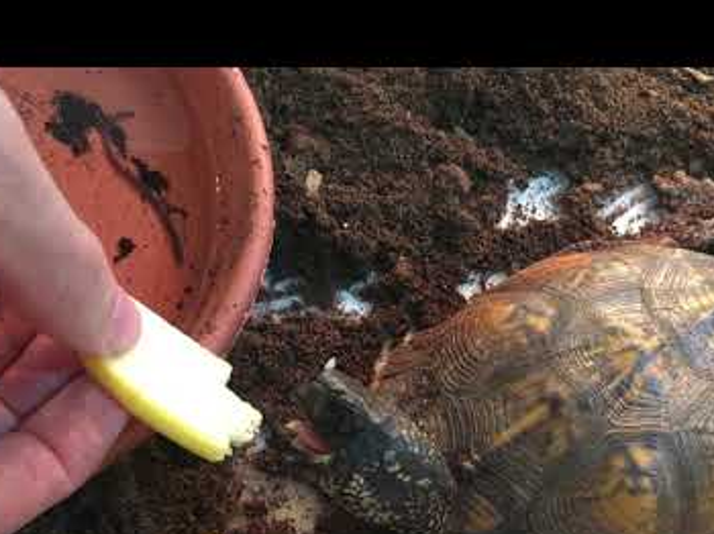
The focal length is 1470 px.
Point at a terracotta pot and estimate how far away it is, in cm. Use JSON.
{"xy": [194, 174], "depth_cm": 43.4}
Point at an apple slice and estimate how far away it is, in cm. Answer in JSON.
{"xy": [178, 390], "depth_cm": 36.7}
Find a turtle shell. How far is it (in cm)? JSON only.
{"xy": [619, 424], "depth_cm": 41.0}
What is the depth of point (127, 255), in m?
0.420
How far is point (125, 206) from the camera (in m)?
0.424
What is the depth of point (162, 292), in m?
0.420
